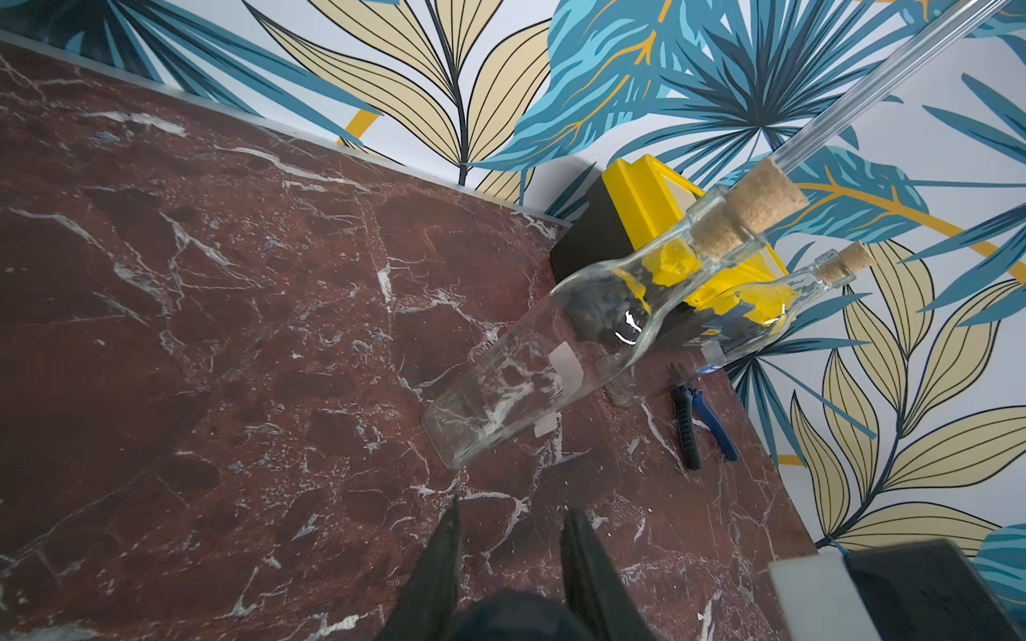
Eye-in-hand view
Q1. Give me the width of the cork stopper at column 764, row 198, please.
A1. 19 mm

Q2. camera to the bottle at column 589, row 328 distance pls
A2. 178 mm

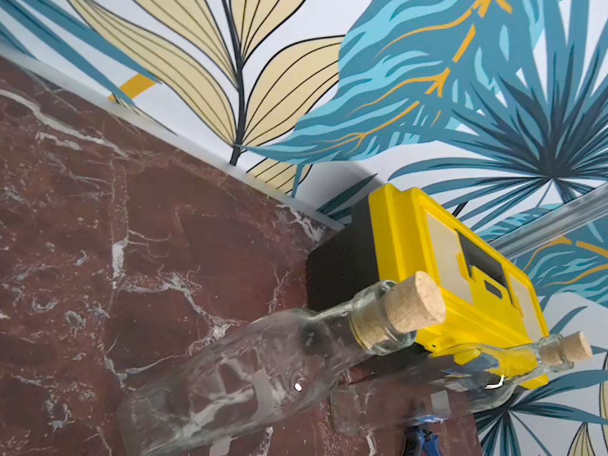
Q3. Give me the width of the bottle at column 268, row 371, please.
A3. 51 mm

Q4. camera to the bottle at column 268, row 371 distance pls
A4. 214 mm

